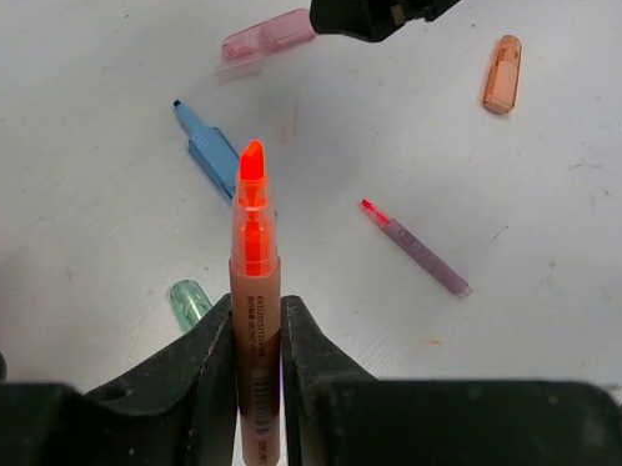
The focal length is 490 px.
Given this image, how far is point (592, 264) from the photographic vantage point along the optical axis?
1.388 feet

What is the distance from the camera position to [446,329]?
36.6 centimetres

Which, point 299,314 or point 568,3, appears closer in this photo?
point 299,314

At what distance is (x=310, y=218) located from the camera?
36.6cm

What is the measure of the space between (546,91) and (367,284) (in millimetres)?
270

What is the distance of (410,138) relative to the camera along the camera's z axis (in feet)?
1.36

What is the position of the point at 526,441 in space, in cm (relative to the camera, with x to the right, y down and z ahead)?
(1.4, 1.4, 3.2)

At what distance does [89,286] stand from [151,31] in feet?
0.68

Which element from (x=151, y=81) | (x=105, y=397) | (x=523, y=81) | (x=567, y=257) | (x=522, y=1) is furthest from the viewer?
(x=522, y=1)

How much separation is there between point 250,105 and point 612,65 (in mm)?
377

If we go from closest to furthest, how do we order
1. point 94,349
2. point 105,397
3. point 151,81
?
1. point 105,397
2. point 94,349
3. point 151,81

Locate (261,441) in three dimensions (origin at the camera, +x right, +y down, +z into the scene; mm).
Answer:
(-13, 55, 128)

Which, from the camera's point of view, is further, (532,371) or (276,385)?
(532,371)

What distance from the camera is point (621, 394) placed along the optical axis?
1.276ft

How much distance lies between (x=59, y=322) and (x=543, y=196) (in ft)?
1.28

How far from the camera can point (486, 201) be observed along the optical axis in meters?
0.41

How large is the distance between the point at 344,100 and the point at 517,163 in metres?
0.16

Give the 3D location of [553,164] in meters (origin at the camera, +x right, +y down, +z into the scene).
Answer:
(0.214, -0.060, 0.448)

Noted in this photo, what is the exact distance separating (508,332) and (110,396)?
1.188 feet

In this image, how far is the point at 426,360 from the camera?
35.4 cm

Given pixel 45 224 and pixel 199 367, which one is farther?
pixel 45 224

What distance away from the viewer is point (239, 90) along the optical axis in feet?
1.26

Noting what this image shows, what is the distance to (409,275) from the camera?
372 mm
